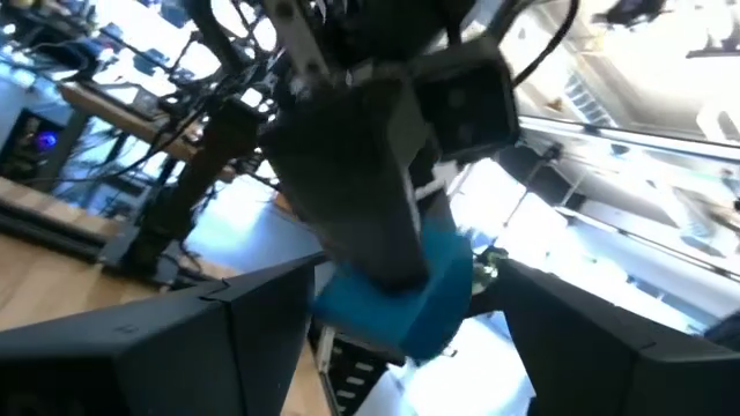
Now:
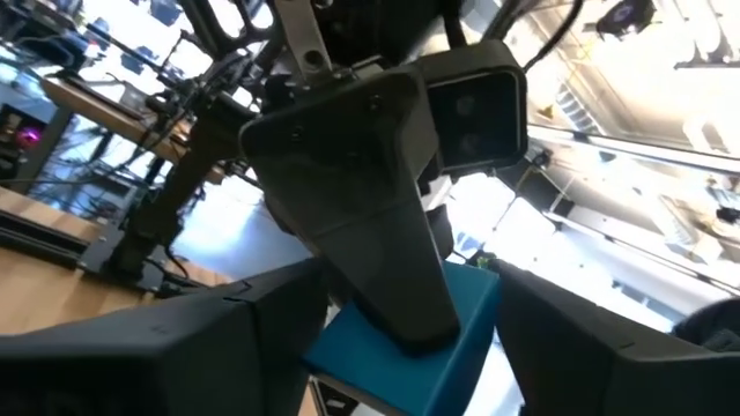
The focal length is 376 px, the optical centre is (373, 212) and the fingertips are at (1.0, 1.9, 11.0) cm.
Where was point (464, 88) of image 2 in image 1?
[454, 82]
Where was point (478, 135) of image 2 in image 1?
[471, 125]
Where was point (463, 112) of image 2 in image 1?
[454, 104]
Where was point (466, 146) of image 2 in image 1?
[462, 134]
